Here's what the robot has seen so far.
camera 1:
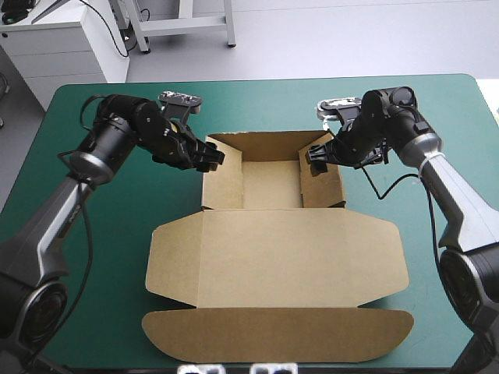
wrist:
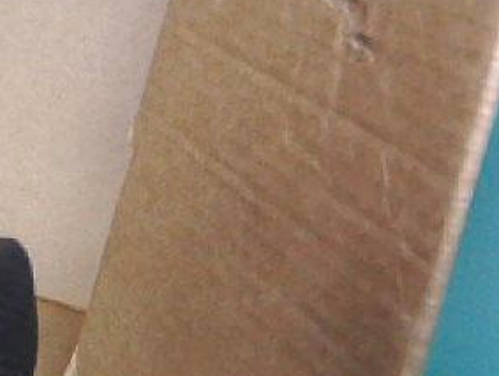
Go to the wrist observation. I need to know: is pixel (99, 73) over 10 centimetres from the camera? Yep.
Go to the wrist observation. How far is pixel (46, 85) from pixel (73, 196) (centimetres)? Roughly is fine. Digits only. 3
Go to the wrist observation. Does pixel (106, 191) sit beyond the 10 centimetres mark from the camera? Yep.
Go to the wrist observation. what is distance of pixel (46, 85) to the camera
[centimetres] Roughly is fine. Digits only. 24
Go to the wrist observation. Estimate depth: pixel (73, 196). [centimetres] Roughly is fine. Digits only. 25
